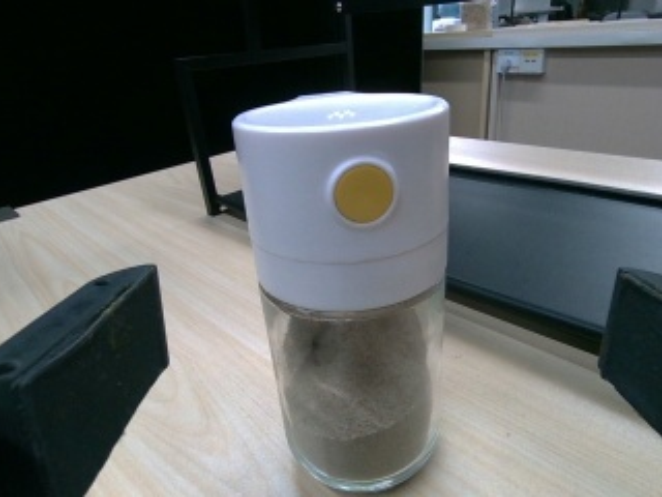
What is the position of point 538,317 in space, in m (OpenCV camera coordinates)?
(0.114, 0.038, 0.244)

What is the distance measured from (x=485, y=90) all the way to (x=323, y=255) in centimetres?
179.4

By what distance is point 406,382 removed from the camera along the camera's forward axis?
0.488 feet

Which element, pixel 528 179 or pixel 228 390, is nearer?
pixel 228 390

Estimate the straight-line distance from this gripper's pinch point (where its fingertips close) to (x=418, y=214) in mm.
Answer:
22

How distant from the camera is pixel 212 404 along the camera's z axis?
0.712 ft

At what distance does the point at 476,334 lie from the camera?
25.4cm

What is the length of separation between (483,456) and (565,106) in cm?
164.4

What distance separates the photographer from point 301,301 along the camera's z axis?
0.129 meters

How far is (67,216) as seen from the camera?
462 mm

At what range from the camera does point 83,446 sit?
0.226 feet

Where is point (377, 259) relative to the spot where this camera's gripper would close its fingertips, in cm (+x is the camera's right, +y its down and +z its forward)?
(0.2, -0.3, 0.8)

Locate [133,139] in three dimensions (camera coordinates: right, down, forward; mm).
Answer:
(-540, -297, 1236)

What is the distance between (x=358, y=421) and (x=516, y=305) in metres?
0.139

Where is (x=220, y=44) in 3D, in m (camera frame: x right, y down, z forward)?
(-0.335, -0.618, 1.363)

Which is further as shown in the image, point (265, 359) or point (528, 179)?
point (528, 179)

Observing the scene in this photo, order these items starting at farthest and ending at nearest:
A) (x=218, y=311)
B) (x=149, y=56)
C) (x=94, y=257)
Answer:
(x=149, y=56)
(x=94, y=257)
(x=218, y=311)

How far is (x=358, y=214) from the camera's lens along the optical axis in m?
0.114

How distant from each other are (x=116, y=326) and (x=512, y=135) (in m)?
1.835

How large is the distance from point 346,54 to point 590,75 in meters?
1.318

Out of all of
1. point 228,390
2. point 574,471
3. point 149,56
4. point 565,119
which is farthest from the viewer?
point 565,119

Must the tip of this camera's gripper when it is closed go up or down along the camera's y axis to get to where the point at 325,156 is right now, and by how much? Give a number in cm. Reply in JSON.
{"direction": "up", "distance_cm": 2.9}

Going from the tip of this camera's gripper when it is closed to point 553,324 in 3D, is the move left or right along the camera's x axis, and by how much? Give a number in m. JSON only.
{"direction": "right", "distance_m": 0.110}

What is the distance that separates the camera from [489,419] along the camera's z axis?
19.9 cm

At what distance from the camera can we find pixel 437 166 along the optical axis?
0.121 meters

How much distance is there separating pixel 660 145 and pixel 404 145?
166.0 cm

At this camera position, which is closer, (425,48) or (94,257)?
(94,257)
